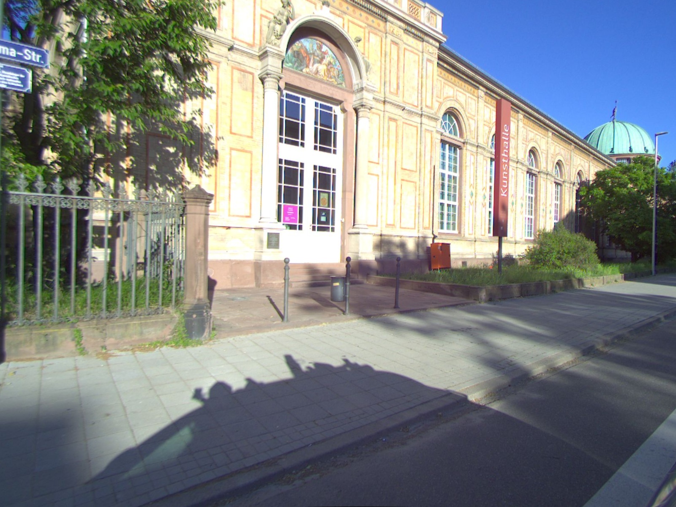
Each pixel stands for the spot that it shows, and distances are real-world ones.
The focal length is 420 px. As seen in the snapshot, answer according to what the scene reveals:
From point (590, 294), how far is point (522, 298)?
9.94 feet

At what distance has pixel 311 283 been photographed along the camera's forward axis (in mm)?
12252

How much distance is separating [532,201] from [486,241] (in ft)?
25.0

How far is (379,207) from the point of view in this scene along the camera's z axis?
15.2 metres

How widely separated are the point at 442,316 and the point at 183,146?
7556 mm

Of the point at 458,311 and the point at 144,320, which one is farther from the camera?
the point at 458,311

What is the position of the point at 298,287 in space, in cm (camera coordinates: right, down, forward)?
(-108, 90, 1151)

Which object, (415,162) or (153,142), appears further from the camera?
(415,162)

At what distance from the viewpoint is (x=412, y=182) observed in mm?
16326

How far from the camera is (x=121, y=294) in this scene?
6.88 m

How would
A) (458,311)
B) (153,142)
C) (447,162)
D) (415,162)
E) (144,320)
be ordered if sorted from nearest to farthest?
(144,320) < (458,311) < (153,142) < (415,162) < (447,162)

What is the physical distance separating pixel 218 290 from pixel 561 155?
28094 mm

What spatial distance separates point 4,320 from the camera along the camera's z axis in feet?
16.1

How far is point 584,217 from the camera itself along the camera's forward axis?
34017mm

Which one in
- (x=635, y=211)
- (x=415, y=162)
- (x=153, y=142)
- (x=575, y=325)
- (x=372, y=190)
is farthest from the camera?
(x=635, y=211)

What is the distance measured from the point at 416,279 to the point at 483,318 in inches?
167

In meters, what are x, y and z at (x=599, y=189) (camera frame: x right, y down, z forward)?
(20.31, -4.76, 31.57)

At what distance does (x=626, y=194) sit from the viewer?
1150 inches

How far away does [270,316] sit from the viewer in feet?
24.7

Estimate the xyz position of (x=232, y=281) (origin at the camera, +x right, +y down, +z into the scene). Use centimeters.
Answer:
(-282, 71, 1139)

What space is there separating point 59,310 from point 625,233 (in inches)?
1310

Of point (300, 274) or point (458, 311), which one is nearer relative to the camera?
point (458, 311)

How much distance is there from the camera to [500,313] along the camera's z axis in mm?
8775
